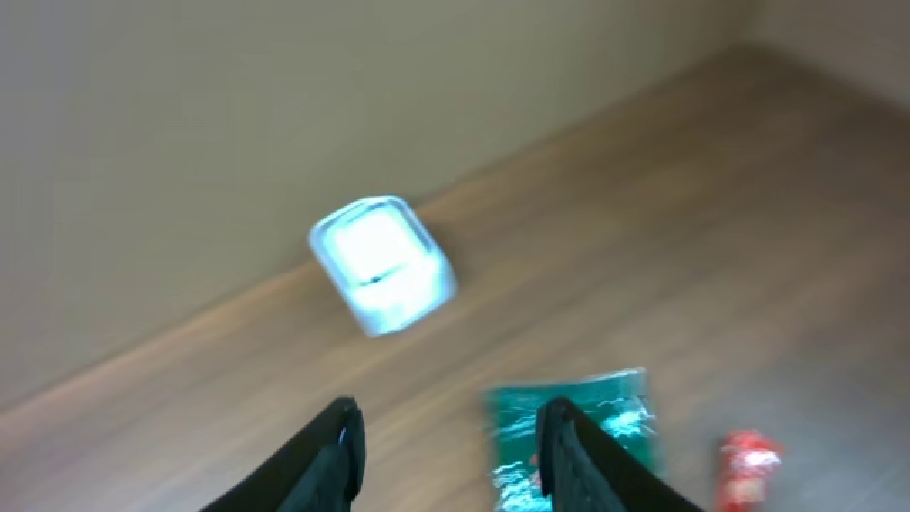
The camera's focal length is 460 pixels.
Fingertips to the teal packet at [607, 396]: how far? Round it. Spell it out. Answer: fourteen inches
